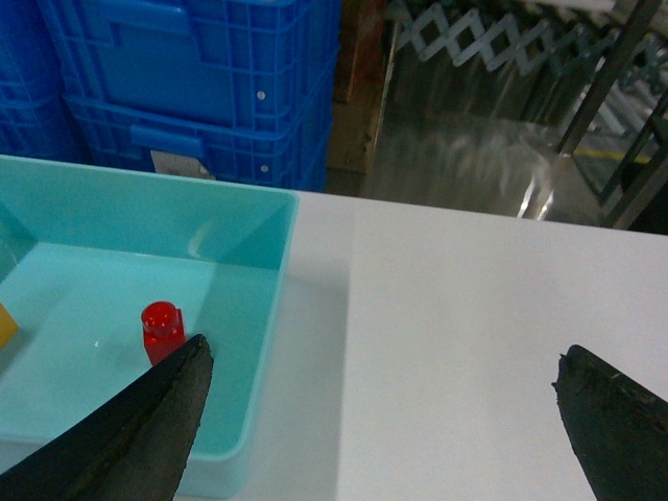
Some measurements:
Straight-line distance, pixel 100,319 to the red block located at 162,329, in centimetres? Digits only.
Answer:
10.2
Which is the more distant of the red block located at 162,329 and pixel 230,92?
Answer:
pixel 230,92
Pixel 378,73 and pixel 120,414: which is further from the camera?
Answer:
pixel 378,73
